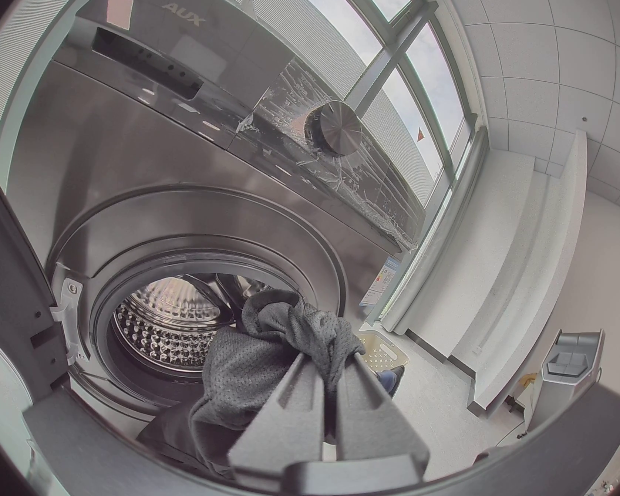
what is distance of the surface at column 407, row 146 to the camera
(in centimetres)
133.4cm
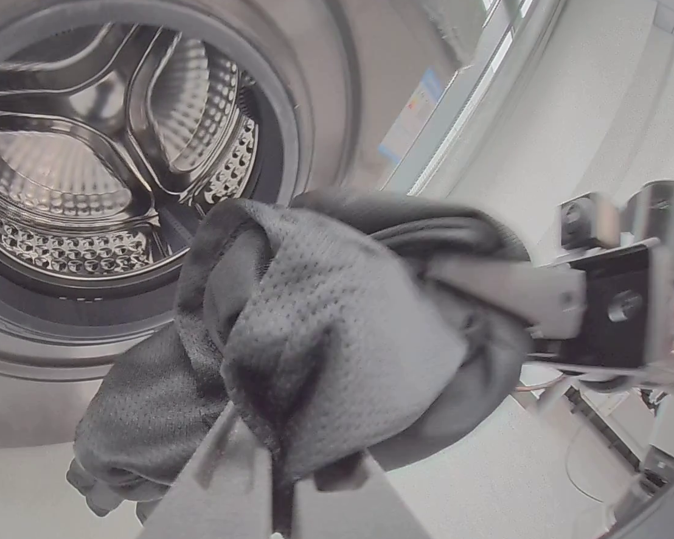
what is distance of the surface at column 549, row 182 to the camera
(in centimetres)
199.8cm
